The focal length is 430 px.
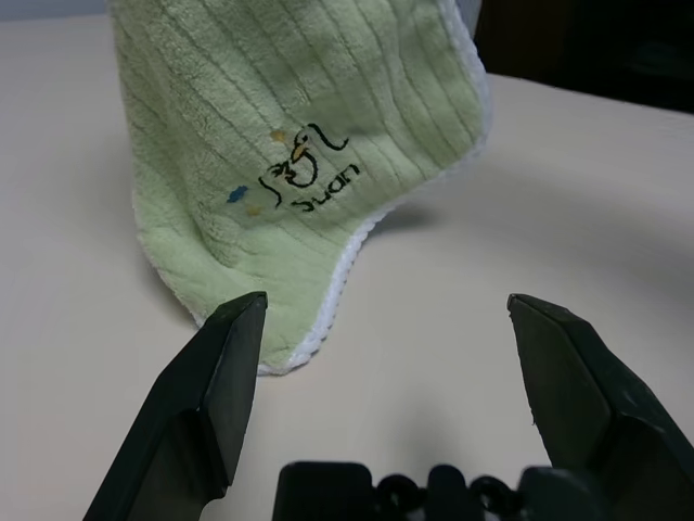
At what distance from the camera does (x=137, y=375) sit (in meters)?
0.169

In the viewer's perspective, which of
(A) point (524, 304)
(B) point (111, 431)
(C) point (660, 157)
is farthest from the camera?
(C) point (660, 157)

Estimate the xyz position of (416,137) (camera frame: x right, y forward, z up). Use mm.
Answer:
(37, 226, 69)

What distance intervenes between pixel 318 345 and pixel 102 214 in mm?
171

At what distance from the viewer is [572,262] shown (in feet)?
0.869

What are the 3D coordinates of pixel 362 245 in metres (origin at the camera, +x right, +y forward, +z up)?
(0.009, 0.254, 0.012)

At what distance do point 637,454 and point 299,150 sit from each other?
173mm

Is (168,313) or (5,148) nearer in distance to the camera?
(168,313)

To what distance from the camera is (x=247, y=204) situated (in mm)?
208

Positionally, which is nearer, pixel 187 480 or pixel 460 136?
pixel 187 480

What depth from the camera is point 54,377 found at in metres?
0.165

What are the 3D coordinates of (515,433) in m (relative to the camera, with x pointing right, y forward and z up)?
(0.066, 0.166, -0.065)

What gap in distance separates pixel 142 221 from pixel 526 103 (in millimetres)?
501

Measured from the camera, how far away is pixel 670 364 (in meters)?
0.202

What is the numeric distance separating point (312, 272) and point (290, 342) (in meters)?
0.047

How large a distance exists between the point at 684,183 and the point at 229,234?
394mm

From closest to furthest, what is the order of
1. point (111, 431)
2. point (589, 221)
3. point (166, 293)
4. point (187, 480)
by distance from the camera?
point (187, 480)
point (111, 431)
point (166, 293)
point (589, 221)

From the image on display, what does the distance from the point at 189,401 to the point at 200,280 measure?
0.132 meters

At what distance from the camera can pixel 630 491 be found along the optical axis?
0.070 meters

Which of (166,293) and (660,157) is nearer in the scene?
(166,293)

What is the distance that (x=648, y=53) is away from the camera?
660 mm

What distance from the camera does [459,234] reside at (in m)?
0.274

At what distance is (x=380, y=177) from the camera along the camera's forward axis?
0.749 ft
